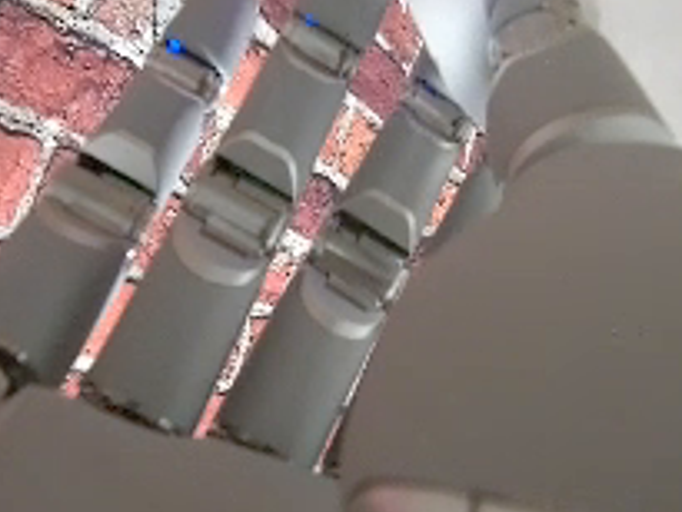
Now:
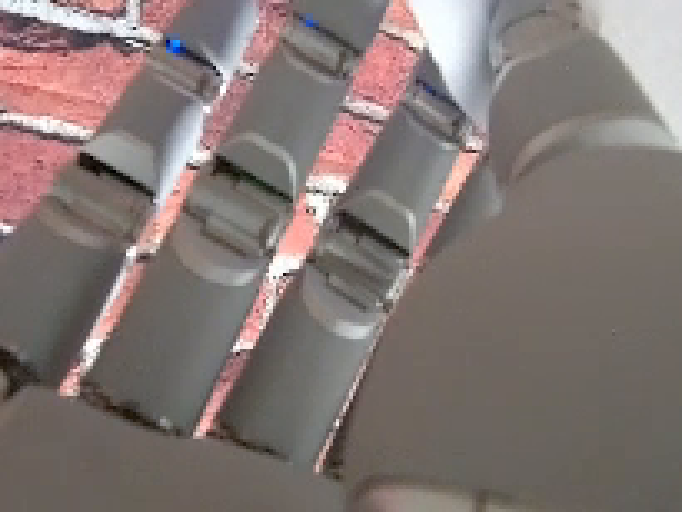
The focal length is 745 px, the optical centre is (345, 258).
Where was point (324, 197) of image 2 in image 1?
hidden
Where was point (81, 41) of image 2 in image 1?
out of view
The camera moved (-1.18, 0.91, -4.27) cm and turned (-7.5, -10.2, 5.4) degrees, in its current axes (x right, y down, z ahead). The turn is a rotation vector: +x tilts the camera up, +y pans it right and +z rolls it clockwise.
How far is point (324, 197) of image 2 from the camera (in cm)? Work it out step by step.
Same point in image 1: hidden, so can't triangulate
Estimated depth ≈ 65.6 cm
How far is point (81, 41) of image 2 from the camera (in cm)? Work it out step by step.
Same point in image 1: out of view, so can't triangulate
Estimated depth ≈ 49.1 cm
